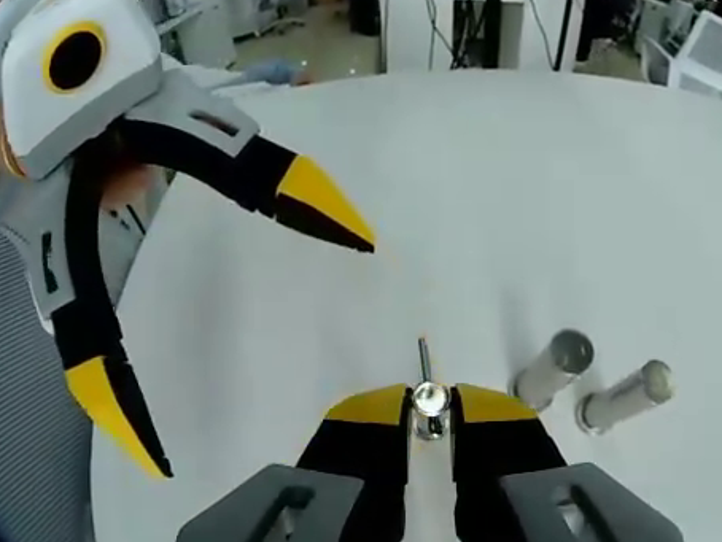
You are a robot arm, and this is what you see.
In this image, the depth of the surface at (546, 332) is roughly 17.8 centimetres.
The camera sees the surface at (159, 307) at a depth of 23.5 centimetres.
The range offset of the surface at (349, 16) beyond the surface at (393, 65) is 141.5 centimetres.
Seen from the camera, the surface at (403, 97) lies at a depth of 35.9 centimetres.
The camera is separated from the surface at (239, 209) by 28.4 centimetres.
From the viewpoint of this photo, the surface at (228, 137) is 12.8 centimetres away.
